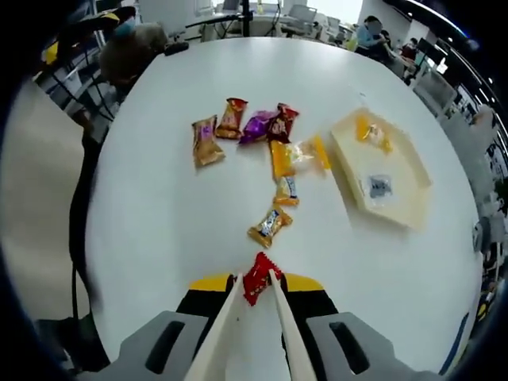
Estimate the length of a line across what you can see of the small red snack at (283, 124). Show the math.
Actual size ~ 2.7 cm
Edge pixels: (272, 120), (291, 127)
Size in the image = sqrt((291 - 272)**2 + (127 - 120)**2) = 20 px
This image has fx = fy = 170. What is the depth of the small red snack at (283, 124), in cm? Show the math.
Depth = focal length * actual size / size in the image = 170 * 2.7 / 20 = 23.0 cm
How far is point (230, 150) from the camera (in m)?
0.21
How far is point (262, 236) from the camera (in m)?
0.17
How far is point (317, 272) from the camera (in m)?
0.16
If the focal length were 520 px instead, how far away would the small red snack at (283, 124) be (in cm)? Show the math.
Depth = focal length * actual size / size in the image = 520 * 2.7 / 20 = 70.2 cm
